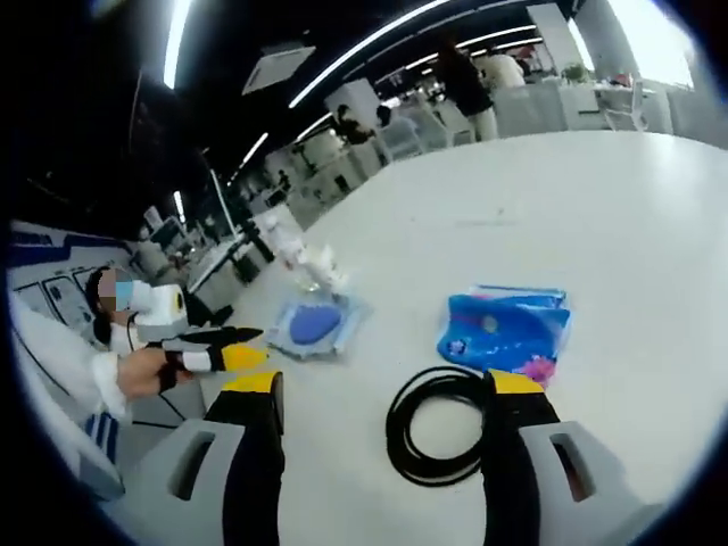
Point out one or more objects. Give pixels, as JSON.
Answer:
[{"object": "coiled cable", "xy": [438, 424]}, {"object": "white sleeve", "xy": [57, 358]}]

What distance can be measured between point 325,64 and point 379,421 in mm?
5071

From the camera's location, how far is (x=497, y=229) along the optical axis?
363 millimetres

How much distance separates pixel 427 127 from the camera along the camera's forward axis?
8.403 feet

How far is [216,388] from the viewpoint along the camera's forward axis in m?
0.370

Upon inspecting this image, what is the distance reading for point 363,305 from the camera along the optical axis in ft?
1.225

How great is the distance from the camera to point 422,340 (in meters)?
0.273

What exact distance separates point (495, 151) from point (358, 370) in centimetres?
75.7

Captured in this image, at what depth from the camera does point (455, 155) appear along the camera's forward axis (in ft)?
2.677

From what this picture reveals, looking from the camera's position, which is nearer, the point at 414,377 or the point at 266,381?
the point at 266,381

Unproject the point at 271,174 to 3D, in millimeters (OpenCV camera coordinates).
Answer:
(-2262, -1958, 4516)

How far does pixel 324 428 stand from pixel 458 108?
9.066 feet

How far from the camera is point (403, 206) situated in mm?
623

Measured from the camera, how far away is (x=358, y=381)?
265 mm

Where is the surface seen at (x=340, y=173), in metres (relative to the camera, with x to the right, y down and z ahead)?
(-0.704, -1.784, 4.347)

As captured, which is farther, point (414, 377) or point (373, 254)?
point (373, 254)

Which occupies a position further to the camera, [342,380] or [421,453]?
[342,380]

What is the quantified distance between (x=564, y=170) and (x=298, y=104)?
5.145 meters
